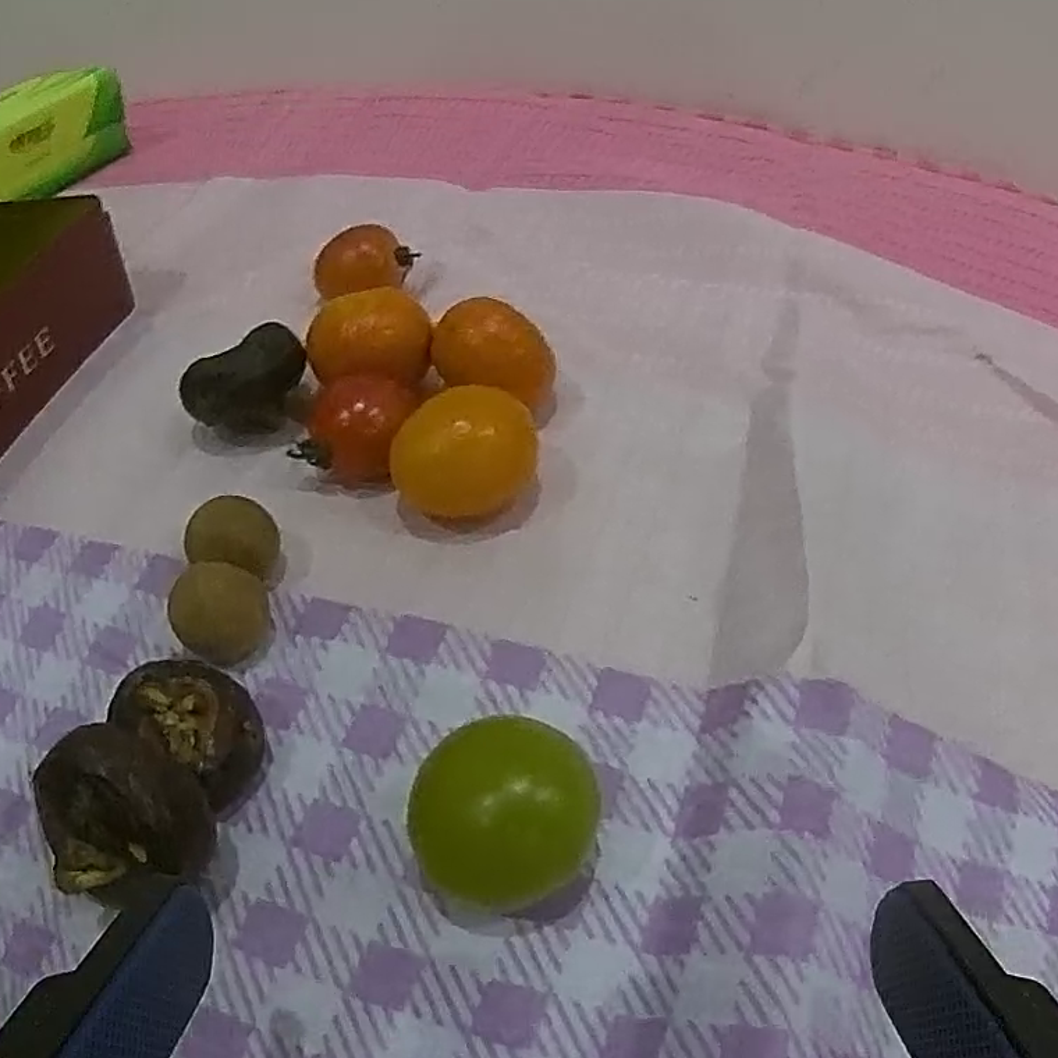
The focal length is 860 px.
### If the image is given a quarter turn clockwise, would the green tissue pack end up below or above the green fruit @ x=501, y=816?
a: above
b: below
a

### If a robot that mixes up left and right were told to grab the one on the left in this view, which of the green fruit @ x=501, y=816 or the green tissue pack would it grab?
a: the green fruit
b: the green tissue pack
a

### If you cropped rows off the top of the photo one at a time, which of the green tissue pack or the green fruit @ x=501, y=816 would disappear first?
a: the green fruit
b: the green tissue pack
b

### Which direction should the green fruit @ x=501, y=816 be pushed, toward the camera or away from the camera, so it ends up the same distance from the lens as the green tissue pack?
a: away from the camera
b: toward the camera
a

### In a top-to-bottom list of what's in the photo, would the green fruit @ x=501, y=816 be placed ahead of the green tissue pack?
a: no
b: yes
a

